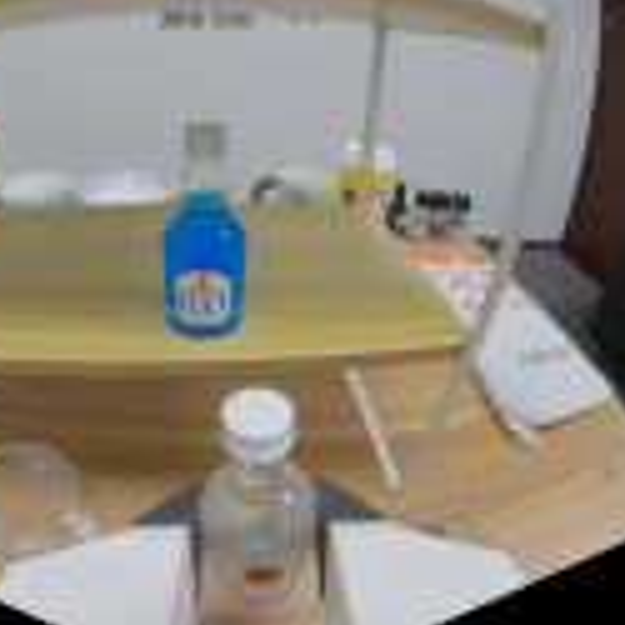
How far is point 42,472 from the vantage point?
0.561 ft

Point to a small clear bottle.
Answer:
[257,507]

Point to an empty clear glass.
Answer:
(27,502)

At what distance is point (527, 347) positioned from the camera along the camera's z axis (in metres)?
0.479

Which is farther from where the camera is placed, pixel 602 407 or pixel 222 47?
pixel 222 47

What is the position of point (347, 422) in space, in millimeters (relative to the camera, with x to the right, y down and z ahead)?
(33, 99, 386)

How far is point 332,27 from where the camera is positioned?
165.3 centimetres

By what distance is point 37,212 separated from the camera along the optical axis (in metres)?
0.306

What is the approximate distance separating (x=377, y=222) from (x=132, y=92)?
1744 mm

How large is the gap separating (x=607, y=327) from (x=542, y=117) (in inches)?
76.42

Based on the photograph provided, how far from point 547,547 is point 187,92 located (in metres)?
1.964

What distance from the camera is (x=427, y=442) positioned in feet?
0.925

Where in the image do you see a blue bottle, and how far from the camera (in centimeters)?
(202, 242), 18.2 centimeters

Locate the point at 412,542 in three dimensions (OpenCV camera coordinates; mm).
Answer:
(25, 55, 92)

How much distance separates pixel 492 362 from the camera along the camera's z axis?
1.465 ft

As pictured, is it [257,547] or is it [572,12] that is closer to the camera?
[257,547]

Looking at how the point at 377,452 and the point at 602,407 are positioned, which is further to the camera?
the point at 602,407

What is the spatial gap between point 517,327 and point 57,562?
1.771ft

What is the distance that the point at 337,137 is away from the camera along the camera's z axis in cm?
198.0

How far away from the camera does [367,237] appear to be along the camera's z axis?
33.1 cm
